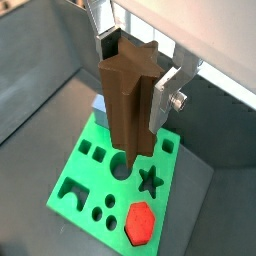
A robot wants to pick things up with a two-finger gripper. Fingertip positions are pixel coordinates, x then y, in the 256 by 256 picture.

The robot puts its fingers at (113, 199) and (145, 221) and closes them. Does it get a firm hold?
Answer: No

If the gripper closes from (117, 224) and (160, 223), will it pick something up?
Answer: Yes

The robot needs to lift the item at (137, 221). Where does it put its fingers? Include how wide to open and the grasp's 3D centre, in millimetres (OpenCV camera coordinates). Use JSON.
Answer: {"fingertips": [[122, 213], [156, 236]], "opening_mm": 67, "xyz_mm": [26, 132, 282]}

